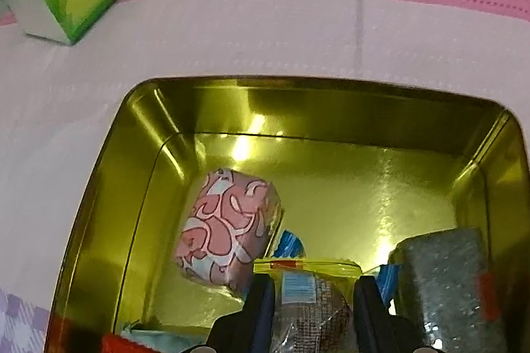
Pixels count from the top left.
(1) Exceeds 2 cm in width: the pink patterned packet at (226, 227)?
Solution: yes
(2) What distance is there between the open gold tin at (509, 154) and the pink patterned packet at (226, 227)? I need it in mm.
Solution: approx. 121 mm
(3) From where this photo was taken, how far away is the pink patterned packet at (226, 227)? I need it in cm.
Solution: approx. 14.6 cm
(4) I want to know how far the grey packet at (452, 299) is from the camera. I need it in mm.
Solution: approx. 128 mm
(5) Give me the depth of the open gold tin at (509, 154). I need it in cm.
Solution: approx. 14.0 cm
